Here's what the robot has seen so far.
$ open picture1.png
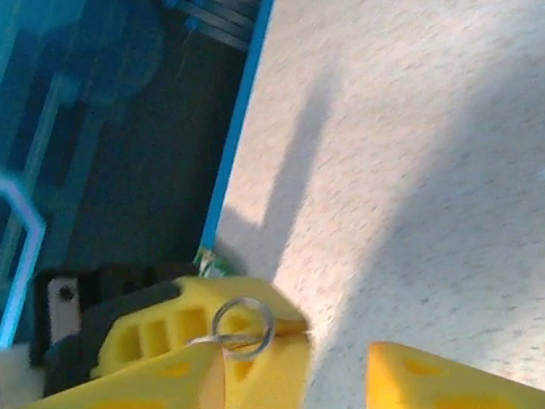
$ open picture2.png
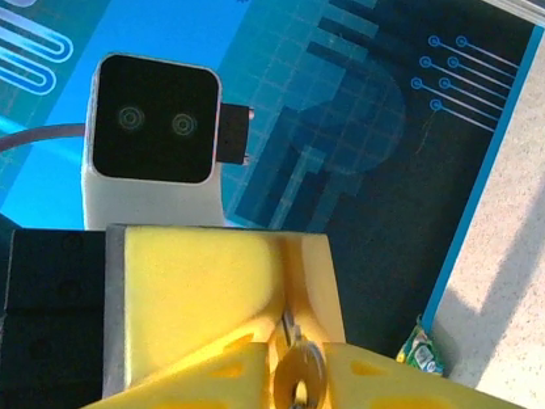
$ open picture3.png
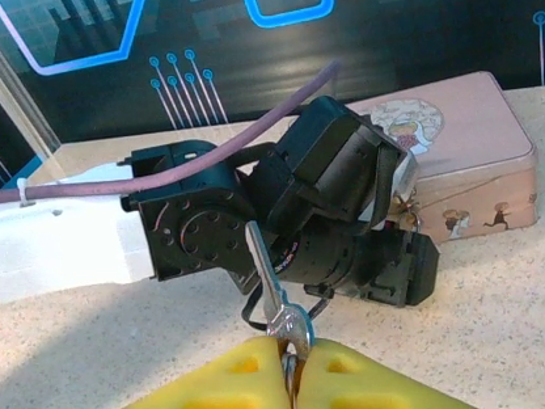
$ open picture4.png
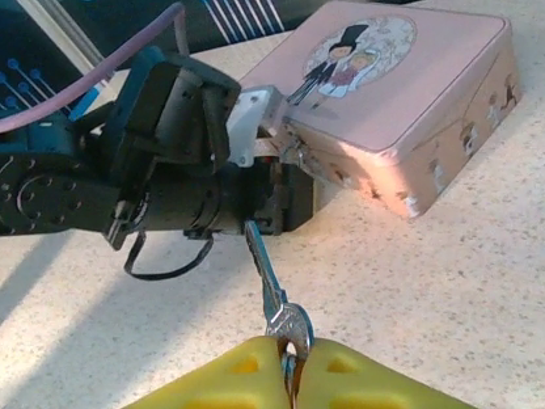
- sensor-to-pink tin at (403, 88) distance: 41.9 cm
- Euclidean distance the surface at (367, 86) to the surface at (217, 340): 26.2 cm
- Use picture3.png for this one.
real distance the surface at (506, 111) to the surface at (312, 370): 49.1 cm
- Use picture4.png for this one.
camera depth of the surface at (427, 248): 42.2 cm
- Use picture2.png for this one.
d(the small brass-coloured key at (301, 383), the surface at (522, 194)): 54.6 cm
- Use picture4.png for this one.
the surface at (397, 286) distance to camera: 41.4 cm
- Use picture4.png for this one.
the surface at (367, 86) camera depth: 44.4 cm
